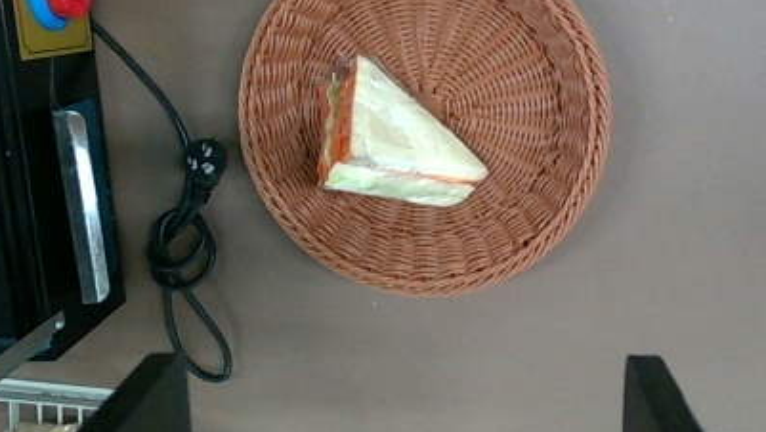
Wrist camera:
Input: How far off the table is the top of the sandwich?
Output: ~129 mm
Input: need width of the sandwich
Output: ~126 mm
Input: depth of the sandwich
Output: ~532 mm
